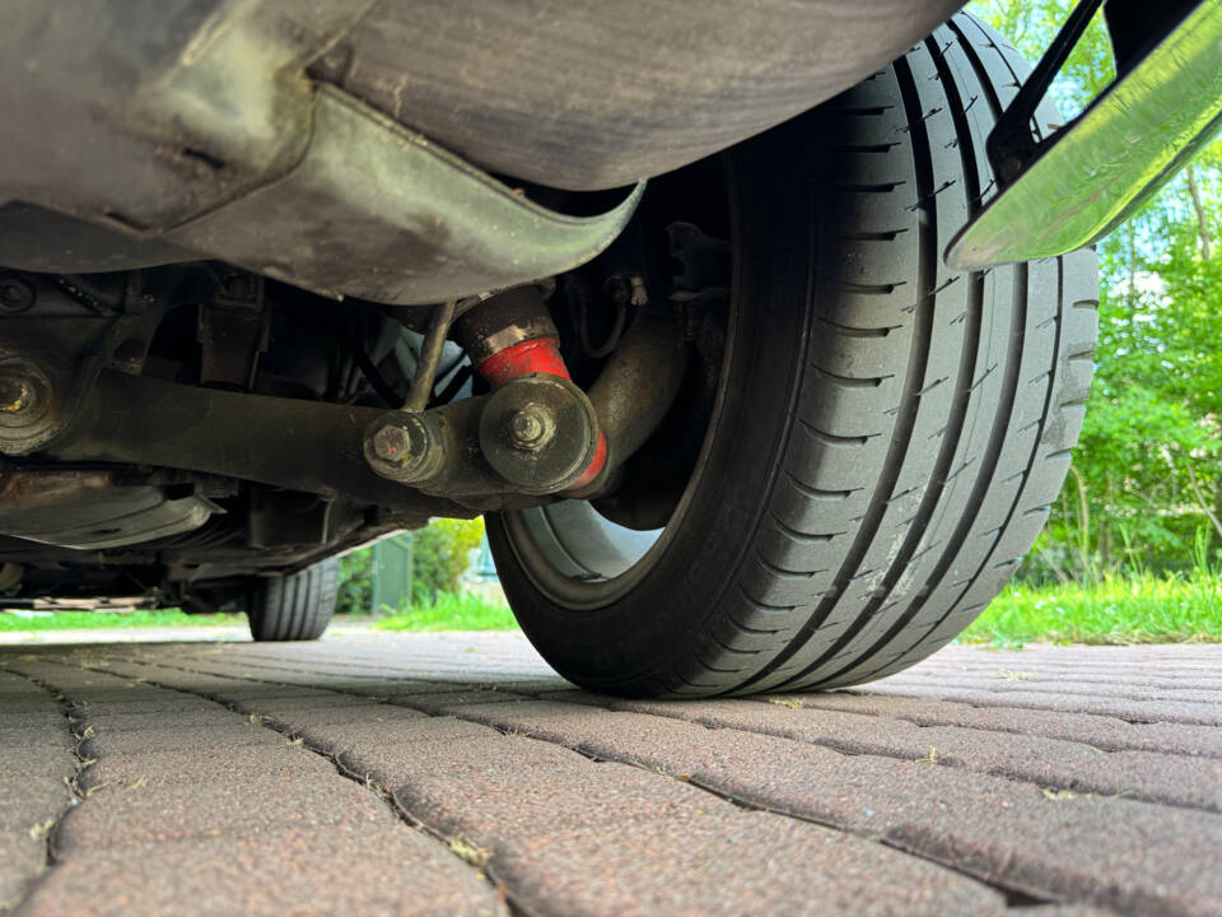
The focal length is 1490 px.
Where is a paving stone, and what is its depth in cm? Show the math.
Position in the image: (217, 810)
Edge pixels: (64, 820), (379, 800)
Span in the image = √((379 − 64)² + (820 − 800)²) = 316 px
True span ≈ 12.5 cm
Depth = focal length × true span / span in the image = 1490 × 12.5 / 316 = 58.9 cm
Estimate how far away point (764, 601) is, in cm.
78.2
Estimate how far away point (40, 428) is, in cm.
77.2
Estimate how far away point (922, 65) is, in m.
0.767
